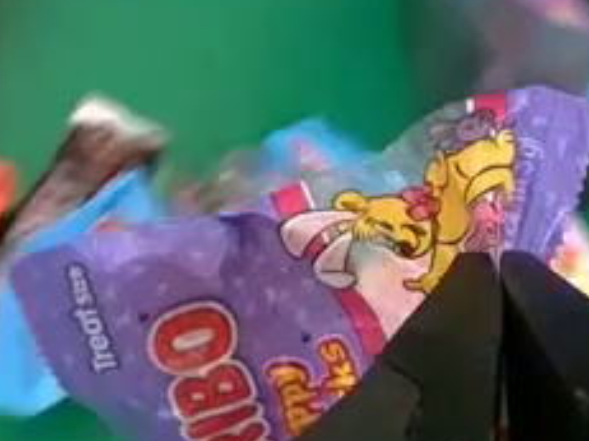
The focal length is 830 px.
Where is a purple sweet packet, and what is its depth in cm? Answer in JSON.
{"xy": [210, 319], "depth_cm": 11.8}
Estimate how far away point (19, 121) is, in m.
0.26
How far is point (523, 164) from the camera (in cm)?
11.2
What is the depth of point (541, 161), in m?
0.11
